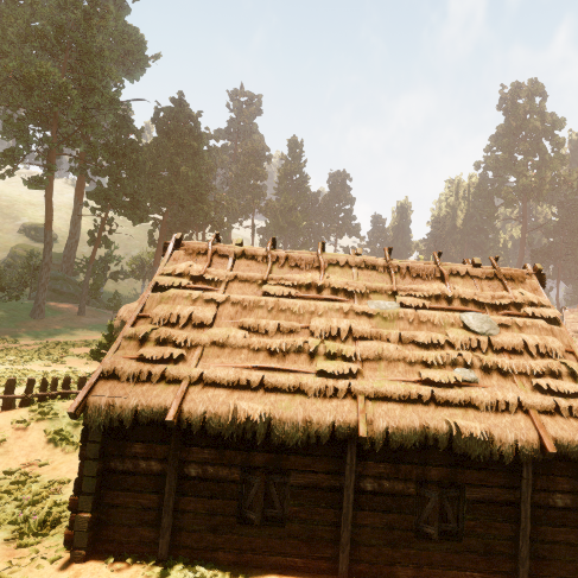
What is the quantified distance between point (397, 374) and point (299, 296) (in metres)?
3.66

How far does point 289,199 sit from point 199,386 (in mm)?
63589

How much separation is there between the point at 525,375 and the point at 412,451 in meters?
3.62

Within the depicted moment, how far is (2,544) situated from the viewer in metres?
9.17

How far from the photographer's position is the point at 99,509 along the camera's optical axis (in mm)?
8999

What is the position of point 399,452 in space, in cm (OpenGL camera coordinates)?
(255, -375, -860)

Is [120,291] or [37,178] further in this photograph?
[120,291]

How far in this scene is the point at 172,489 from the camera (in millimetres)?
8813

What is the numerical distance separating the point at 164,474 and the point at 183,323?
3.61 meters

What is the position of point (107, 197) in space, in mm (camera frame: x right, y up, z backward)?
(-20264, 10338, -44437)

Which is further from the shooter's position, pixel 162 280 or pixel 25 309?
pixel 25 309

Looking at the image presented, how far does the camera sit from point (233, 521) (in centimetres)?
876

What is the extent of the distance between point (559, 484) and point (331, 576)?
5552 millimetres

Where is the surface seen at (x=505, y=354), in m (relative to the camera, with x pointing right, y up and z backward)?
(5.82, -1.75, -9.79)

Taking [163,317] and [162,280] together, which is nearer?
[163,317]

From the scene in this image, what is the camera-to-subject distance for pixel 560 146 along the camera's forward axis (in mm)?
65955

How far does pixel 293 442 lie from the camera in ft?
27.6

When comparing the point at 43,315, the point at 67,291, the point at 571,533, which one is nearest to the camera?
the point at 571,533

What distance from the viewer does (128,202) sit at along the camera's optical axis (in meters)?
47.6

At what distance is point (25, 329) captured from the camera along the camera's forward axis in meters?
36.6

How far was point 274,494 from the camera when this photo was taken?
8865 millimetres

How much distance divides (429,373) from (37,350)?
28.0 m

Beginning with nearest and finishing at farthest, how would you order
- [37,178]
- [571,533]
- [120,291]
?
[571,533] → [37,178] → [120,291]
